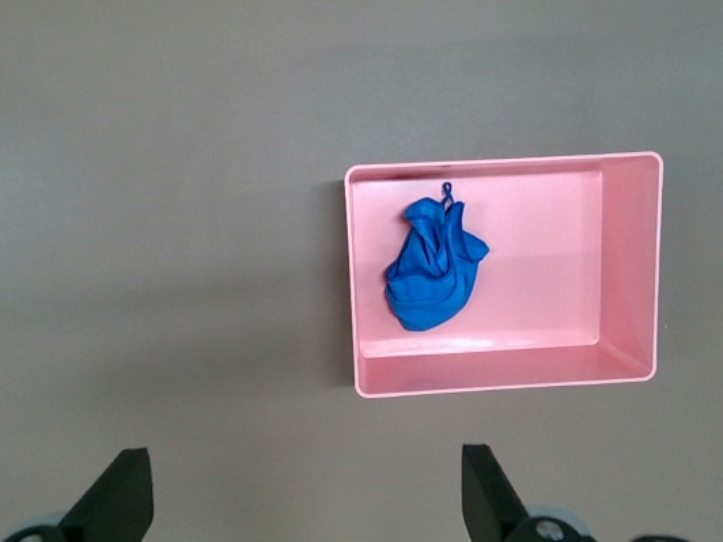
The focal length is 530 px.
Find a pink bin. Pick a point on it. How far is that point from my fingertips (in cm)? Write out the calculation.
Where the fingertips would meet: pixel (307, 455), depth ~ 16.4 cm
Pink bin: pixel (631, 277), depth ~ 58.3 cm
Ahead = object depth - fingertip depth = 58.3 - 16.4 = 41.9 cm
Right of the fingertips ~ 33.4 cm
Down from the fingertips ~ -4.5 cm
Straight-line distance = sqrt(ahead**2 + right**2 + down**2) = sqrt(41.9**2 + 33.4**2 + (-4.5)**2) = 53.8 cm
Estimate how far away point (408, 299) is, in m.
0.613
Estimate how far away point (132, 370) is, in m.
0.642
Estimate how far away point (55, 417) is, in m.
0.650
